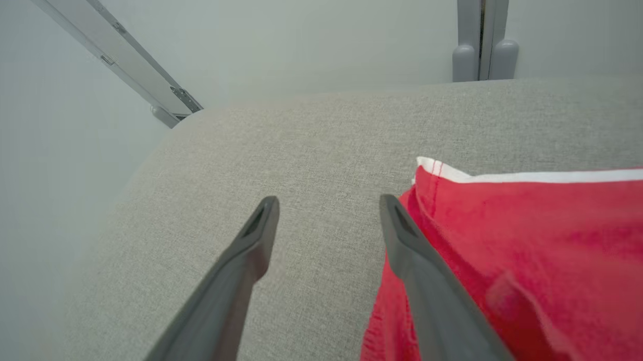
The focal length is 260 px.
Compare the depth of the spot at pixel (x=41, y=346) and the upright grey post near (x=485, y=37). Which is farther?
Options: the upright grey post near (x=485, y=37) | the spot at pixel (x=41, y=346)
the upright grey post near (x=485, y=37)
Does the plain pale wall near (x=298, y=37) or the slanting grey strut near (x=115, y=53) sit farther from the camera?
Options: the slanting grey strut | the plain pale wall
the slanting grey strut
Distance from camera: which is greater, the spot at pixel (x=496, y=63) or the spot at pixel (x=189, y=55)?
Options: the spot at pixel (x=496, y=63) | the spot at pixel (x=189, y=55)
the spot at pixel (x=189, y=55)
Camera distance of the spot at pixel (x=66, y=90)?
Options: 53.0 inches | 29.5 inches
29.5 inches
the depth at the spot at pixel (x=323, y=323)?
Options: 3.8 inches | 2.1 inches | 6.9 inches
6.9 inches
